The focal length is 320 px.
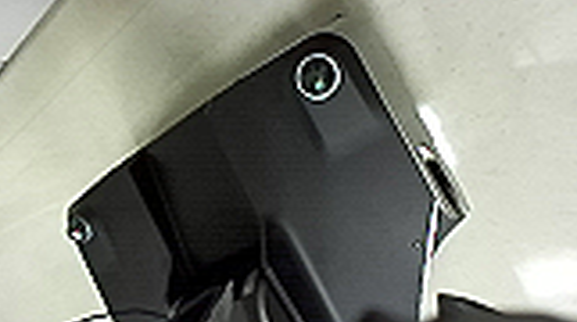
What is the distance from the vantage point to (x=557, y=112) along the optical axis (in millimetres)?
570

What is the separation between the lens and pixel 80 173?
3.219 ft

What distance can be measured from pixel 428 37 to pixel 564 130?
0.286 meters

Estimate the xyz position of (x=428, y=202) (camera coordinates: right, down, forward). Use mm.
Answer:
(163, 48, 381)

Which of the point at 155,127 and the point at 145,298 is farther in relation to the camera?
the point at 155,127

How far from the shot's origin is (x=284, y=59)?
0.410m

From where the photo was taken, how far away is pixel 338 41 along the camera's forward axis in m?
0.384

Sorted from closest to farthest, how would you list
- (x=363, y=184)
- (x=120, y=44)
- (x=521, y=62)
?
1. (x=363, y=184)
2. (x=521, y=62)
3. (x=120, y=44)

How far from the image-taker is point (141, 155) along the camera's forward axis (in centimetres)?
58.4

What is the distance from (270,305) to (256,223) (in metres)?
0.125

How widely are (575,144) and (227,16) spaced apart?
0.709m

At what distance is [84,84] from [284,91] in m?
0.730

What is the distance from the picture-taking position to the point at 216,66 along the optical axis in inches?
29.27

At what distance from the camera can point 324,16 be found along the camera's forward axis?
639mm

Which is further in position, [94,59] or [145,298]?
[94,59]

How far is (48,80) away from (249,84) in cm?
80.9

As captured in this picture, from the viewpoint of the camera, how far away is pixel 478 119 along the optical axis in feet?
1.997

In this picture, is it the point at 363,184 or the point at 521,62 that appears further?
the point at 521,62

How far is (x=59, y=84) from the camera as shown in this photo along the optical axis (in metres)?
0.907

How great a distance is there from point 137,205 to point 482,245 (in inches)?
26.48

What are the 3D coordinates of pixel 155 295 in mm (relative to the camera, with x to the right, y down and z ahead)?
(-235, 239, 570)

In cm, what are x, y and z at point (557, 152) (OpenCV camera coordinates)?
(48.0, -1.6, 58.6)

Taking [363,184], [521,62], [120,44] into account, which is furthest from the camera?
[120,44]
